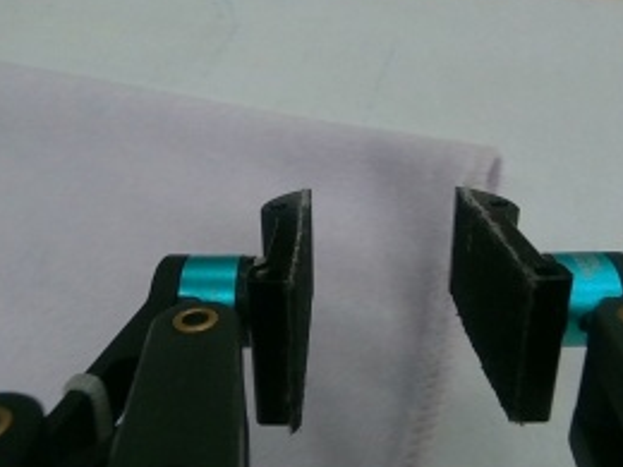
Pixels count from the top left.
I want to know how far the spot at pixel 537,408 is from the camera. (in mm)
Its depth is about 75 millimeters.

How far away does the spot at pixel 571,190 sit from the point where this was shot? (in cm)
It's roughly 15.9 centimeters from the lens.

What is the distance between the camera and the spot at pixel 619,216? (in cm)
15.2 centimeters.

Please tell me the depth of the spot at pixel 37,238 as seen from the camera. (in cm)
Approximately 17.8 centimeters.

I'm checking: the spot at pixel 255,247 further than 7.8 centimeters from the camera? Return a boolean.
True

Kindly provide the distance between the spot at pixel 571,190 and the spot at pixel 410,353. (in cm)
Straight line: 7.4 centimeters.

